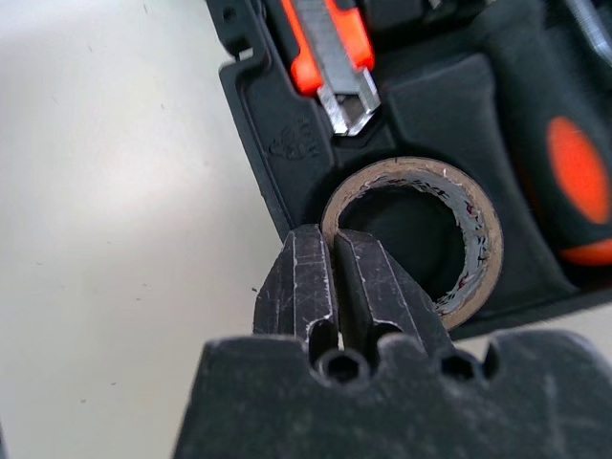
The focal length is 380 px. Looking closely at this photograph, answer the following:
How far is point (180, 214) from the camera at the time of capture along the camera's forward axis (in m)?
0.133

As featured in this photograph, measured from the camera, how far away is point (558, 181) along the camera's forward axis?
0.333 ft

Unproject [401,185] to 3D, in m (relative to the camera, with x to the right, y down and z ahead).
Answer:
(0.029, -0.013, 0.109)

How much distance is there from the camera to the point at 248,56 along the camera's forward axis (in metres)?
0.120

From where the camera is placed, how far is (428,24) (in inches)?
4.61

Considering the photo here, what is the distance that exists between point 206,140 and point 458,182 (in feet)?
0.283

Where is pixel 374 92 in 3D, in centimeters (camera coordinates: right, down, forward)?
(2.2, -4.2, 11.4)

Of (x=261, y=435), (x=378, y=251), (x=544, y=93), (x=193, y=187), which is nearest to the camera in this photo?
(x=261, y=435)

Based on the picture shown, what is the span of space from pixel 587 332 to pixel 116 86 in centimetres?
17.8

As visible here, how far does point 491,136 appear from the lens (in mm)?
108

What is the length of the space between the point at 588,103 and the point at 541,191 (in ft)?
0.085

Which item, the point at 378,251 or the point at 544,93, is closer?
the point at 378,251

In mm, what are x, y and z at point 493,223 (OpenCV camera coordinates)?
(52, -2, 100)

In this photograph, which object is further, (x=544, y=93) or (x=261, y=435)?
(x=544, y=93)

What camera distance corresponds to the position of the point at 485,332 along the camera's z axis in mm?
101

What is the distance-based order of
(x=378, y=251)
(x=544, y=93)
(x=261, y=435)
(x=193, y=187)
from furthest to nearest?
(x=193, y=187)
(x=544, y=93)
(x=378, y=251)
(x=261, y=435)

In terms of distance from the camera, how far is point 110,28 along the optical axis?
0.486 ft

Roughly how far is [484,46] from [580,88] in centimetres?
2.9

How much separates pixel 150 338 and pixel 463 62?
0.135 meters

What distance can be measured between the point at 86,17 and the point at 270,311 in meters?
0.156

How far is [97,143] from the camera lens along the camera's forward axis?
0.141m

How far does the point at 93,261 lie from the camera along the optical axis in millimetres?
134

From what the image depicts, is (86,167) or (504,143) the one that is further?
(86,167)
